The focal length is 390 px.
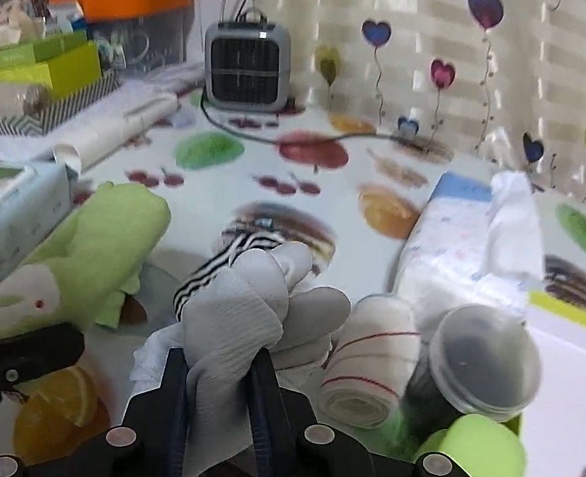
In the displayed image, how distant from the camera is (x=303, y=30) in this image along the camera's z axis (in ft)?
1.941

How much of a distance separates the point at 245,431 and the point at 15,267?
249mm

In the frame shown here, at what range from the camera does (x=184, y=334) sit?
12.0 centimetres

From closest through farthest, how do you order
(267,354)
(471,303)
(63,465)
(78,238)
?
(63,465), (267,354), (78,238), (471,303)

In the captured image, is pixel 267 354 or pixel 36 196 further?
pixel 36 196

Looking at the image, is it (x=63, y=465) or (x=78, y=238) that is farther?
(x=78, y=238)

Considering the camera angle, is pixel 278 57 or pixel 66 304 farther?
pixel 278 57

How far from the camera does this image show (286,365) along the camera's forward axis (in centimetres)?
12.6

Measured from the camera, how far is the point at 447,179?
314 millimetres

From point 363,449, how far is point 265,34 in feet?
1.648

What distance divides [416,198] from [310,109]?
25.1 cm

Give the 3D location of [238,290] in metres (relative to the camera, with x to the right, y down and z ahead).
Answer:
(-0.017, 0.017, 0.123)

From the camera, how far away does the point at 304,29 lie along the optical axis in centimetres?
59.2

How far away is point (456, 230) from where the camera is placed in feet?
0.804

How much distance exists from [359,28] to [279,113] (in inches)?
7.97

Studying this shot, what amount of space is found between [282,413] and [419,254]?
0.169 m

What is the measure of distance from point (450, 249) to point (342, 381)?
0.105m

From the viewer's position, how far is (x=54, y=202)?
11.80 inches

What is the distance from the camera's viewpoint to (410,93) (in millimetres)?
587

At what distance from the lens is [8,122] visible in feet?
1.514

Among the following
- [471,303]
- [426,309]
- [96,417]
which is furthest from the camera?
[426,309]

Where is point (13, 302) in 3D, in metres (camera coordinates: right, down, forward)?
(-0.107, 0.024, 0.121)

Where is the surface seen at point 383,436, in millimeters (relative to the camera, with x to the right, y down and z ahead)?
(57, 111, 200)
